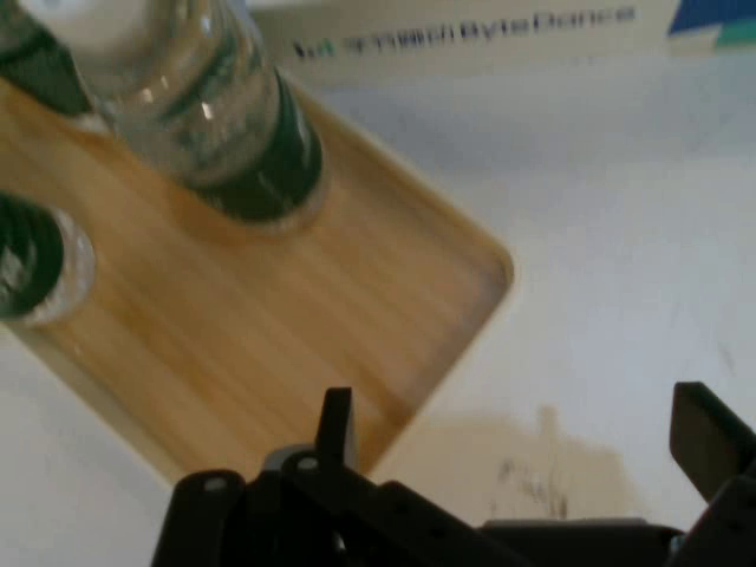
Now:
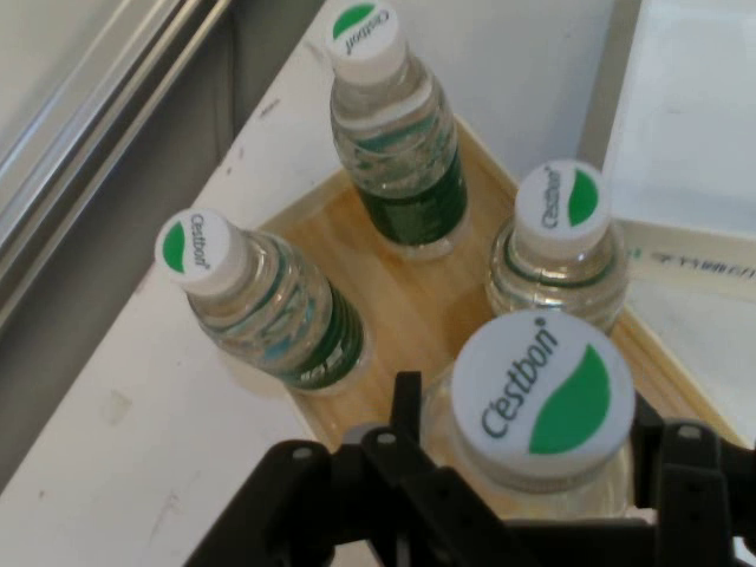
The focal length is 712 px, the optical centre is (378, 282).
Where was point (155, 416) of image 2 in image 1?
out of view
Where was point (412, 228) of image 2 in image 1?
[66, 95]
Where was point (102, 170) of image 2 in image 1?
out of view
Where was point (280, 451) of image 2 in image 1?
on the gripper
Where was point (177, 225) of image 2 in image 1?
out of view
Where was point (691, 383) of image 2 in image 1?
[428, 177]
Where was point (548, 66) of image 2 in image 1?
out of view
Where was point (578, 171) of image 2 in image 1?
out of view
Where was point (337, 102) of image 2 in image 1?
out of view
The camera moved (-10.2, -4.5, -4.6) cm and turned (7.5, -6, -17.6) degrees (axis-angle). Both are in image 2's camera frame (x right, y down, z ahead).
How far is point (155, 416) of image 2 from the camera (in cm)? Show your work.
In image 1: out of view, so can't triangulate
Depth ≈ 46.7 cm
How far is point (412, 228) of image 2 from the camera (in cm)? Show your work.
In image 1: (66, 95)
Lens distortion: small
With the camera's turn undone = (66, 95) rotated by (-7.5, 6, 17.6) degrees = (210, 127)
Parallax in x = 210 - 412 = -202 px
Pixels from centre = 210 - 378 = -168 px
Depth = (focal length * move right - pixels from centre * move ahead) / parallax = (712 * (-10.2) - (-168) * (-4.6)) / (-202) = (-7262.4 - 772.8) / (-202) = -8035.2 / (-202) = 39.8 cm
